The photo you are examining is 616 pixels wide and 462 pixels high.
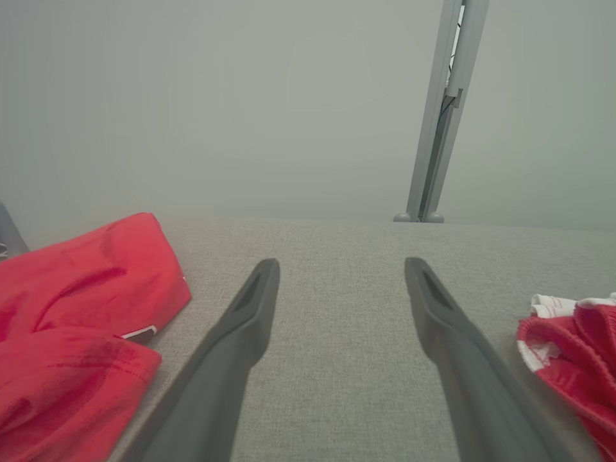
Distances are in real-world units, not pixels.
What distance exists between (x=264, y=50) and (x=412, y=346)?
0.564 metres

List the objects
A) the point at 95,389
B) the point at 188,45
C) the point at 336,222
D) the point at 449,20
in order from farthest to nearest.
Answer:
the point at 188,45
the point at 449,20
the point at 336,222
the point at 95,389

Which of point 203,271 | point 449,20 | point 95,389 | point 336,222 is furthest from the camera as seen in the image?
point 449,20

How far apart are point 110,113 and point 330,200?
1.548ft

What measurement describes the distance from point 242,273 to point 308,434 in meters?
0.167

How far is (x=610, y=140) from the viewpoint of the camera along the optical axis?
573mm

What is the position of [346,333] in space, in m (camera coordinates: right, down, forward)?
(0.030, 0.081, 0.243)

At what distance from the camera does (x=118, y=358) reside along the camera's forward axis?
19.6 centimetres

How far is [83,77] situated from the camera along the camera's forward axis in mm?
638

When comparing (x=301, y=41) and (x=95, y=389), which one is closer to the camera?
(x=95, y=389)

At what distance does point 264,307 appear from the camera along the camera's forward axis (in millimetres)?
88

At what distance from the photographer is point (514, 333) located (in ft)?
0.770

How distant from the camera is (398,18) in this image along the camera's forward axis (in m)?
0.531

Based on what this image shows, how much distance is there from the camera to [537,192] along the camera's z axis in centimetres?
65.0

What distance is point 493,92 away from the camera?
57.3 centimetres

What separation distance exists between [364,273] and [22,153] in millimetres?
817

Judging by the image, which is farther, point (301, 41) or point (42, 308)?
point (301, 41)

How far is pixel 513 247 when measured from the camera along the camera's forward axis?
1.177 feet

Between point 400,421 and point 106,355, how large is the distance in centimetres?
18.0

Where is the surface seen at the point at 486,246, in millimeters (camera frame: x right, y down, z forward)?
(217, 18, 358)

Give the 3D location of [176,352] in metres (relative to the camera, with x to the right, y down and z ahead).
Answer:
(-0.093, 0.088, 0.232)

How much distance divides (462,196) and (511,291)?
45.2cm

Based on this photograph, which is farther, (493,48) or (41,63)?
(41,63)
